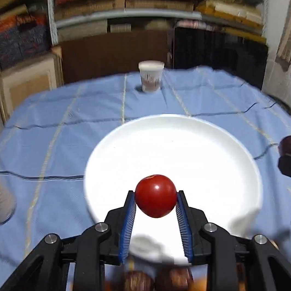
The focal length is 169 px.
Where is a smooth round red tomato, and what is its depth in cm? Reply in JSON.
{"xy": [155, 198], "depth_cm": 10.7}
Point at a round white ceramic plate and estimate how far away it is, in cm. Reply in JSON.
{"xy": [226, 149], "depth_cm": 28.1}
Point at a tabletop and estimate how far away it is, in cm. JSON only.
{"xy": [53, 138], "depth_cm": 32.4}
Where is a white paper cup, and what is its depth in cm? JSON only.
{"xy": [152, 76], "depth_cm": 42.9}
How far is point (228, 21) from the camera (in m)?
1.01
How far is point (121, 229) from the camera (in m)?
0.08
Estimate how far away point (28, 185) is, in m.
0.23
